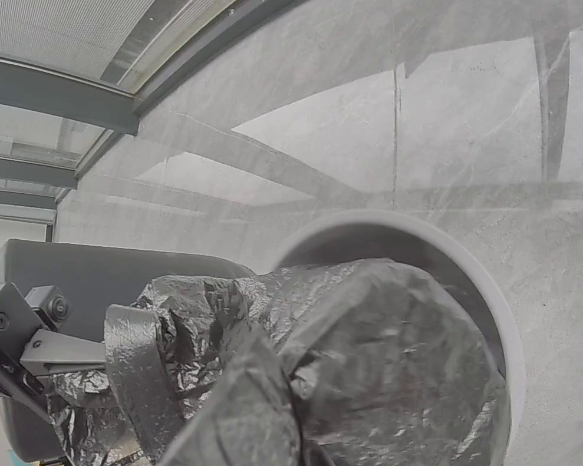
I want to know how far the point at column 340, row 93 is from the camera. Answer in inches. 21.5 inches
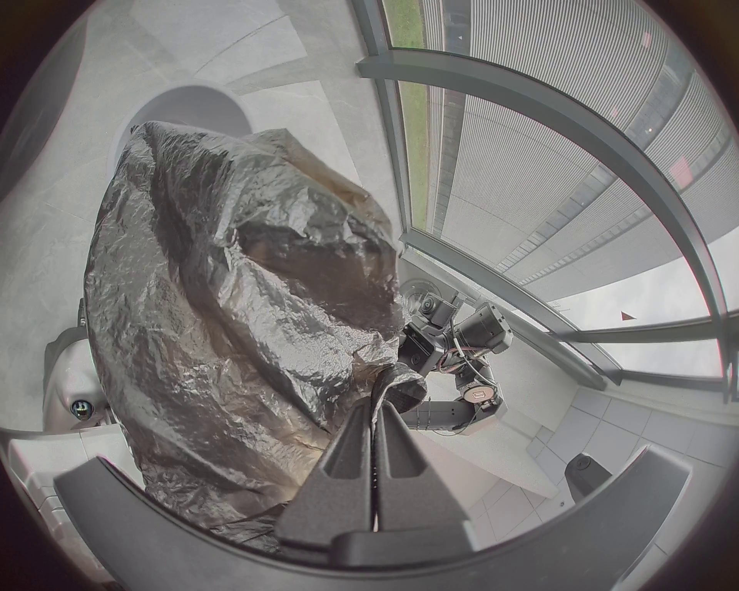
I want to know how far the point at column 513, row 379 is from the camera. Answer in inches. 66.4 inches
